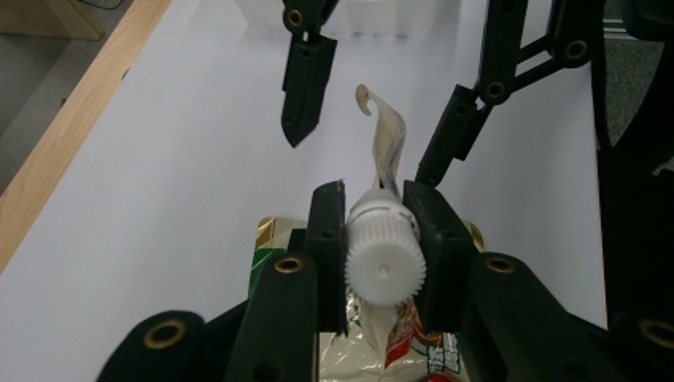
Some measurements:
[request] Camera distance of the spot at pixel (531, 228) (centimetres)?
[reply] 26.6 cm.
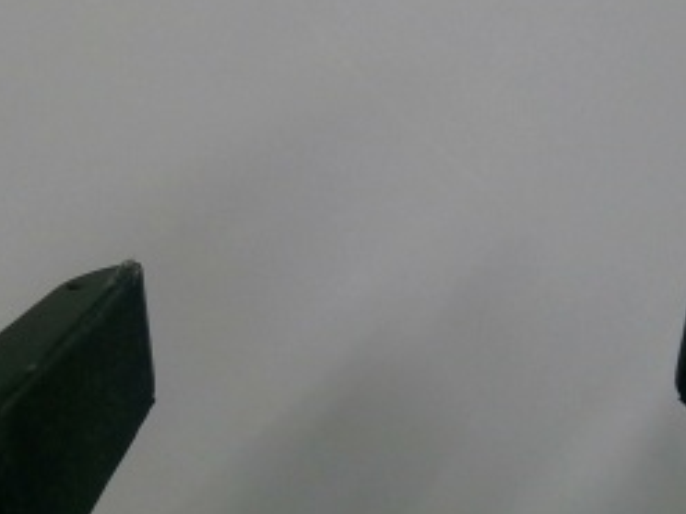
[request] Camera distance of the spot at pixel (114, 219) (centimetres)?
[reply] 17.9 cm.
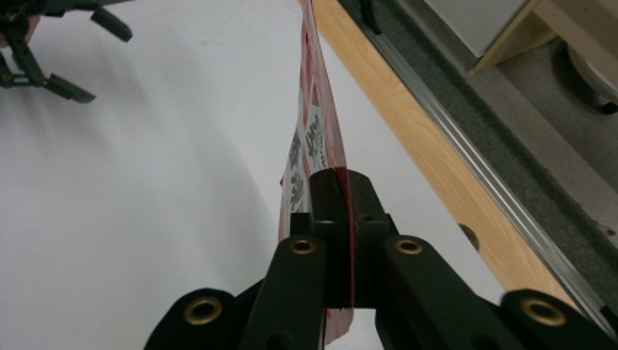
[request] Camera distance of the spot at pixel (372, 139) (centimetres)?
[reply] 43.9 cm.
